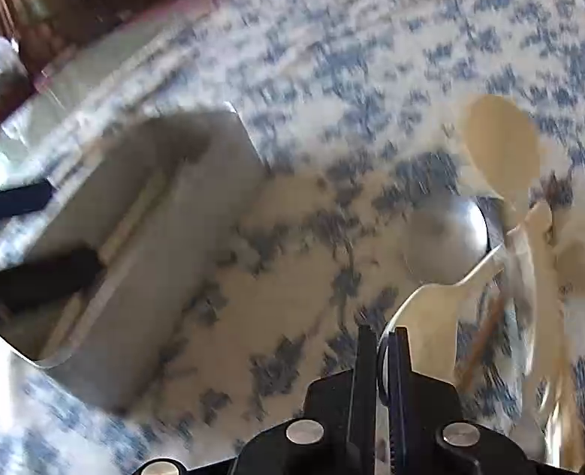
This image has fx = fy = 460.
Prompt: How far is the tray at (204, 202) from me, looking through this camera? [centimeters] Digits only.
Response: 27.6

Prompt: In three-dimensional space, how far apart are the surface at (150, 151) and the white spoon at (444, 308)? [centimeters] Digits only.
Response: 29.7

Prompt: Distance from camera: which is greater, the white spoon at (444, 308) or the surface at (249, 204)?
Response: surface at (249, 204)

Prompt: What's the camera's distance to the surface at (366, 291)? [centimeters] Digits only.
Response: 23.3

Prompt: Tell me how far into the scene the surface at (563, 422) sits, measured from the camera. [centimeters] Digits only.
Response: 13.9

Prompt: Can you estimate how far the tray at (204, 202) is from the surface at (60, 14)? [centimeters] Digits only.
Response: 191.4

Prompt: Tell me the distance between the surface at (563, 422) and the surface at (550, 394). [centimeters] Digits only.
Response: 1.4

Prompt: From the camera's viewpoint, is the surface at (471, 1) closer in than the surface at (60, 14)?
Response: Yes

